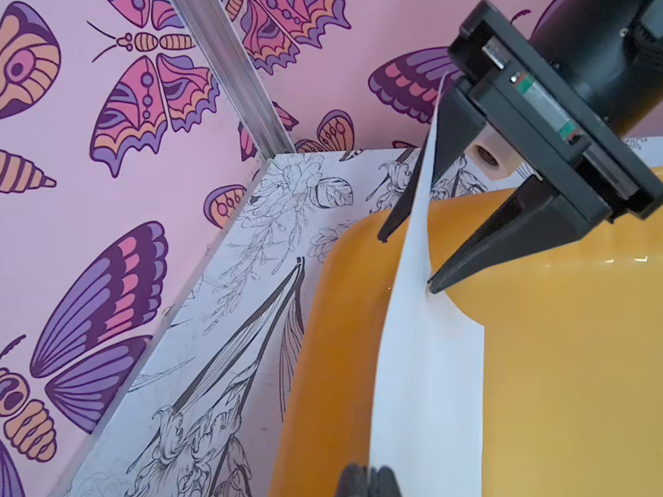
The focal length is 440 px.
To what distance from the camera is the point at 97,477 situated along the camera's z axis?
39.1cm

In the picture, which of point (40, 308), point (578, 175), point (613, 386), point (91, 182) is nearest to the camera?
point (578, 175)

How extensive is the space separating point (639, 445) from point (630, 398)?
0.027 m

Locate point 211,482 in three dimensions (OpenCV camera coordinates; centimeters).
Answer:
(-8.9, 16.6, 34.6)

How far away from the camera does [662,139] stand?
0.373 meters

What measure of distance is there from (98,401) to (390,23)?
46.3 centimetres

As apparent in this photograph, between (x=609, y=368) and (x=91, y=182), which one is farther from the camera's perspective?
(x=91, y=182)

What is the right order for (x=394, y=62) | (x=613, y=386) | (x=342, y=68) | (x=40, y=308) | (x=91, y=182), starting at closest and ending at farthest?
(x=613, y=386) → (x=40, y=308) → (x=91, y=182) → (x=394, y=62) → (x=342, y=68)

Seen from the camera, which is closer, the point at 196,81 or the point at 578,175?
the point at 578,175

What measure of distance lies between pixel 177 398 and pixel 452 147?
342 mm

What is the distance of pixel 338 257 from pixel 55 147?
0.914 ft

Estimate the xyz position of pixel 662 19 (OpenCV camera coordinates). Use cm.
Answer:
(11.6, -7.5, 14.3)

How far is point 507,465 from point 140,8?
0.523 meters

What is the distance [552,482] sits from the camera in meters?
0.250

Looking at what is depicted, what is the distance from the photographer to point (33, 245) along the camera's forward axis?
40.6 centimetres

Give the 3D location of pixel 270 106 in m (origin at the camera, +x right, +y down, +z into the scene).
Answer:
(-0.082, -0.182, 0.609)

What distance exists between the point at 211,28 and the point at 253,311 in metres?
0.317

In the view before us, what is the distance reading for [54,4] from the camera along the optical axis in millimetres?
413

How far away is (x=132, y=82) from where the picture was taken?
0.475 metres

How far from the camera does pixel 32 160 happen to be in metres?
0.402

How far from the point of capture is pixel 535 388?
0.285 m

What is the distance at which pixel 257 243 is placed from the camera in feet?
1.658

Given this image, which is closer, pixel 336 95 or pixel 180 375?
pixel 180 375
